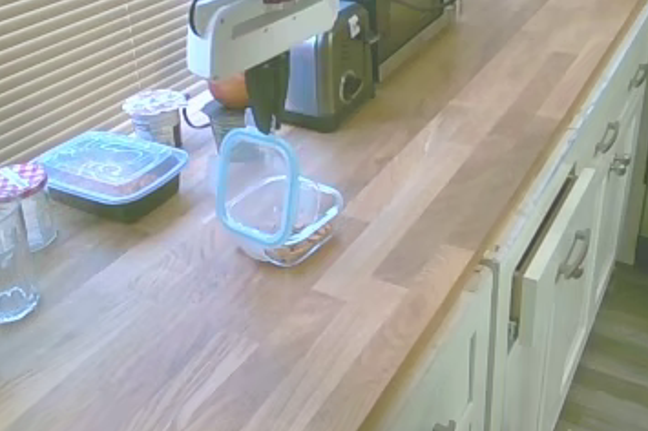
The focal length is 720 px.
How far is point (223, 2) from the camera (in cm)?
67.8
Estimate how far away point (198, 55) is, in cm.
68.4
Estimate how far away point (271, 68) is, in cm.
76.6
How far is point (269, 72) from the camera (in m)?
0.766
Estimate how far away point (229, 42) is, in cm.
69.0
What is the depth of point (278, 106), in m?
0.801
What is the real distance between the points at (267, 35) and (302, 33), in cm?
5.6
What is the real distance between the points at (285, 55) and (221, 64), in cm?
10.4
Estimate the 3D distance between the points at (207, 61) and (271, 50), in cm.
8.7
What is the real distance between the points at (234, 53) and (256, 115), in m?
0.120
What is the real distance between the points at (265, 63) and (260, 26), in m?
0.049
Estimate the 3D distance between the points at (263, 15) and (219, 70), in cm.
7.4
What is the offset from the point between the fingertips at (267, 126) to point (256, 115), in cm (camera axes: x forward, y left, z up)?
-1.3, 1.1, 1.2
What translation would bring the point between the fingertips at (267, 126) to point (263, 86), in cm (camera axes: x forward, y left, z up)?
-5.1, -0.1, 4.3
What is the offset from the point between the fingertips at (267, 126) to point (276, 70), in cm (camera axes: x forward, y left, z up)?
-4.3, -1.4, 6.1
